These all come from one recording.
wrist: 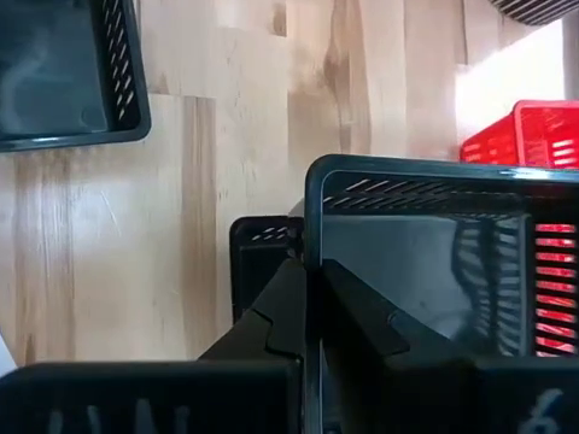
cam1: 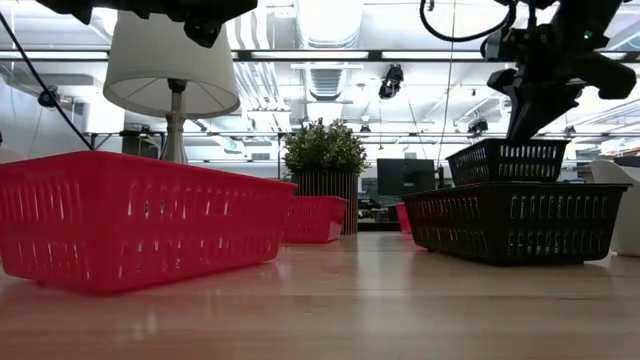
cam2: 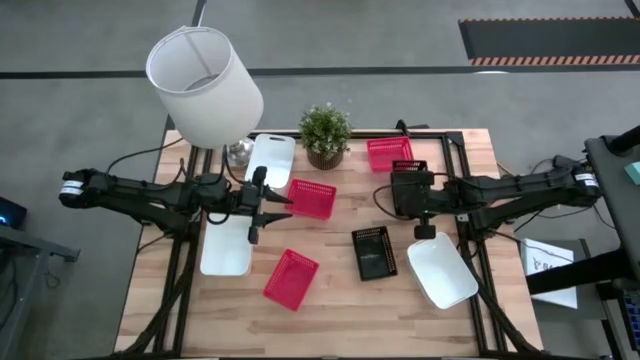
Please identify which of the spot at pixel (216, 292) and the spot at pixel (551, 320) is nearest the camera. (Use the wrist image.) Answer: the spot at pixel (551, 320)
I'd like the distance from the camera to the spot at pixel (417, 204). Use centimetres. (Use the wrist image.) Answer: 14.9 cm
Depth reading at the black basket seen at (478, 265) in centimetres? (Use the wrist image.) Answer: 17.2 cm
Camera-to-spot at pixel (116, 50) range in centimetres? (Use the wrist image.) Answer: 19.7 cm
